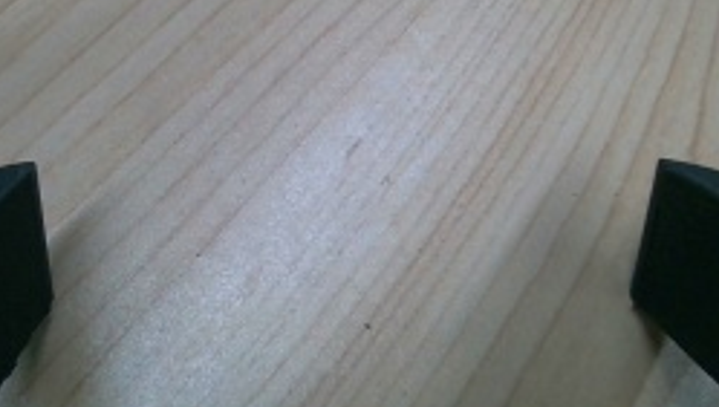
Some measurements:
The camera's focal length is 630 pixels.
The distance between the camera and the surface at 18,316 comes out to 8 cm.
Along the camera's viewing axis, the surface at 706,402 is 11 cm out.
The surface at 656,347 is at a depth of 11 cm.
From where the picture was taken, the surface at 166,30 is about 14 cm away.
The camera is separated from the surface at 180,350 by 12 cm.
